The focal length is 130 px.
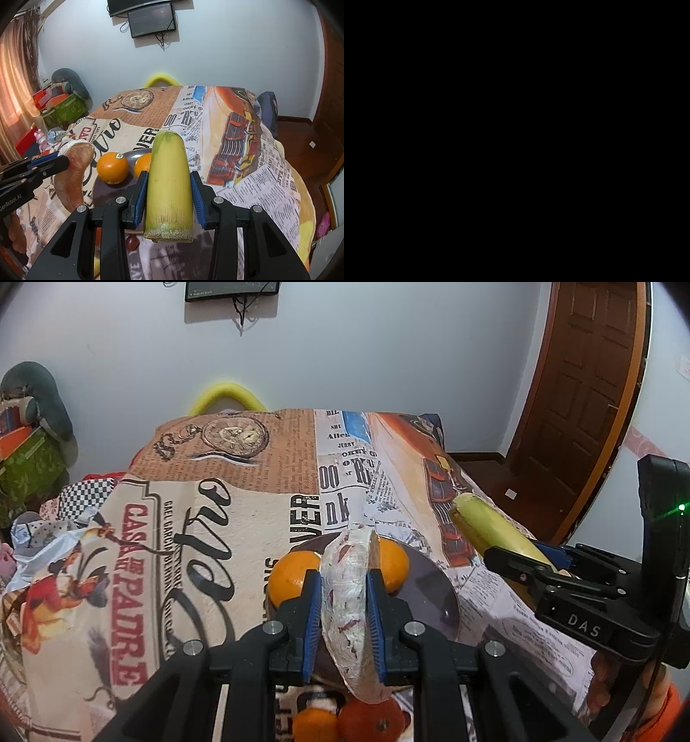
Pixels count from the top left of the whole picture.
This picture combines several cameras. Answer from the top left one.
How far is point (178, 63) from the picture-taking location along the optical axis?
106.1cm

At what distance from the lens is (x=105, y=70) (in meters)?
1.143

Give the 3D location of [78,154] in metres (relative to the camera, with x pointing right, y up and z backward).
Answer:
(-0.112, -0.014, -0.139)

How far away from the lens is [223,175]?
23.6 cm

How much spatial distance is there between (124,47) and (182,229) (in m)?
1.394

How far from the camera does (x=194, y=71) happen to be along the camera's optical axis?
3.574ft

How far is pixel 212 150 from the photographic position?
0.287 meters

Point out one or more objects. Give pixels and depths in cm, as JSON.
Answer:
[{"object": "small dark fruit", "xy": [132, 243], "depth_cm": 15.2}, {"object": "newspaper-print cloth", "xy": [247, 172], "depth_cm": 22.6}]

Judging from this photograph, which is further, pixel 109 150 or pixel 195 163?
pixel 109 150

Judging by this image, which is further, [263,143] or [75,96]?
[75,96]

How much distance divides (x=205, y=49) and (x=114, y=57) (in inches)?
34.27

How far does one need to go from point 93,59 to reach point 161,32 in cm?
77.9

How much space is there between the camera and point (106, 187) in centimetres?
24.4

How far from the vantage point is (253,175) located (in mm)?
218

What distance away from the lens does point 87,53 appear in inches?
39.50

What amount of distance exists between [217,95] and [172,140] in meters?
0.379

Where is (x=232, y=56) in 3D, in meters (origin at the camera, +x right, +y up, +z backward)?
(0.583, 0.785, -0.918)

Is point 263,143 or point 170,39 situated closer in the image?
point 263,143
